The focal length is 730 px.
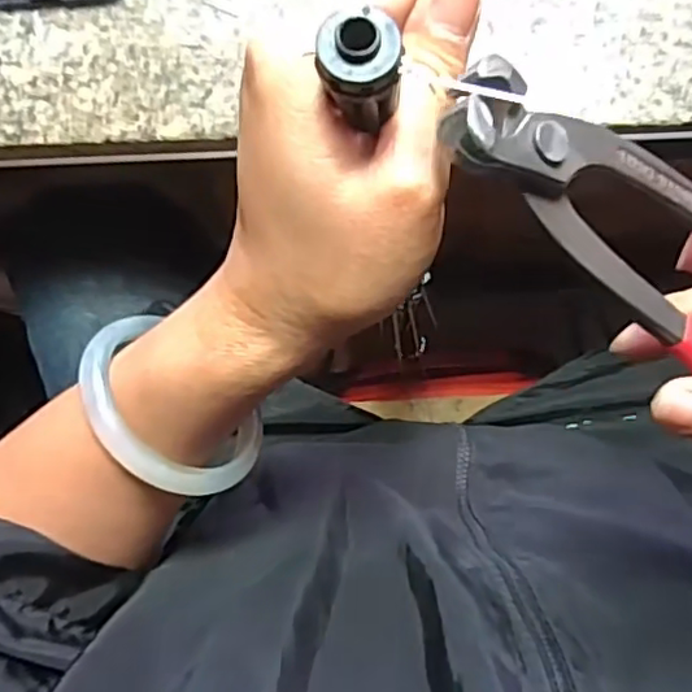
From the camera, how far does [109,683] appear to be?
0.738ft

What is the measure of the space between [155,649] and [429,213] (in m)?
0.16

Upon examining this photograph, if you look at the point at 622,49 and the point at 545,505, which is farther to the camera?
the point at 545,505

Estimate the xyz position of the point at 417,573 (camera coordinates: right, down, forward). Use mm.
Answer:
(28, 85, 273)

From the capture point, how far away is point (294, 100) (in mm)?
177

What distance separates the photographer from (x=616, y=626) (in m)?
0.27

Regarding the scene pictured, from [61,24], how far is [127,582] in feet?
0.89

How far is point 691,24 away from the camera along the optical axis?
344mm

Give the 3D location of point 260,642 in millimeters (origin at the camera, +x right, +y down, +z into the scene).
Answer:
(-26, 96, 242)

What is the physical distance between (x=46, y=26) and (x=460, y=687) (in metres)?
0.36

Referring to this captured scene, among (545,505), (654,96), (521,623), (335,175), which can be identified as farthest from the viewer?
(545,505)

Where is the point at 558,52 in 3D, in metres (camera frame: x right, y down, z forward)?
(0.106, -0.144, 0.351)

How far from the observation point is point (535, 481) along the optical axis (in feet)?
1.39

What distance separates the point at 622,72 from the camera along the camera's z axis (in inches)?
13.75

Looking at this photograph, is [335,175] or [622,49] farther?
[622,49]

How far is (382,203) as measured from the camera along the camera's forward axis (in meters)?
0.18

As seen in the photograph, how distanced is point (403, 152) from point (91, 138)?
0.24 metres

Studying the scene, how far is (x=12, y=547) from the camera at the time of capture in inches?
10.39

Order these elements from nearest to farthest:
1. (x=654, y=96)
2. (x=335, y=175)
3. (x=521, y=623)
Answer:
1. (x=335, y=175)
2. (x=521, y=623)
3. (x=654, y=96)

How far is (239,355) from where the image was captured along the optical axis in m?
0.22

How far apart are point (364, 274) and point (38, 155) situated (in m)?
0.26

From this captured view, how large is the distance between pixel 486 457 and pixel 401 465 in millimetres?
59

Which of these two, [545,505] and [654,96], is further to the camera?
[545,505]
